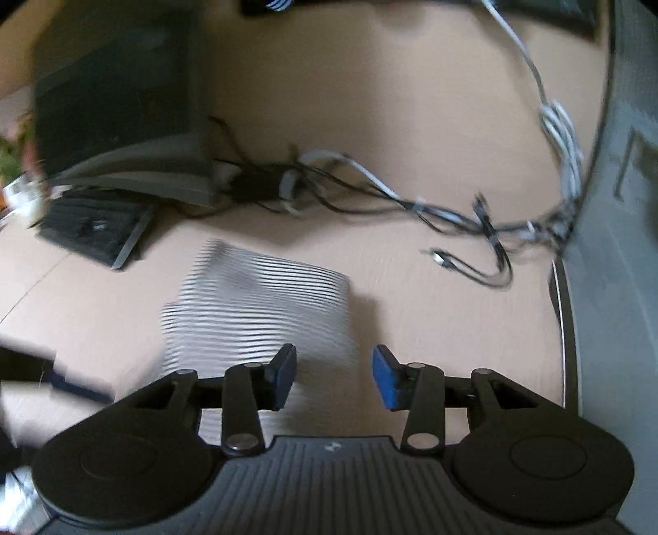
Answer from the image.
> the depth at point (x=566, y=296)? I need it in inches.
9.8 inches
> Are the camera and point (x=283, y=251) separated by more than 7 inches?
Yep
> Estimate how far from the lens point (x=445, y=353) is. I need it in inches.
10.1 inches
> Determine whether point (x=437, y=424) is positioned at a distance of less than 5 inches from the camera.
Yep
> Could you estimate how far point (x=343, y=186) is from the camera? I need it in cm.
44.0 centimetres
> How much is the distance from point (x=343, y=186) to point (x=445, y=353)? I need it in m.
0.286 metres
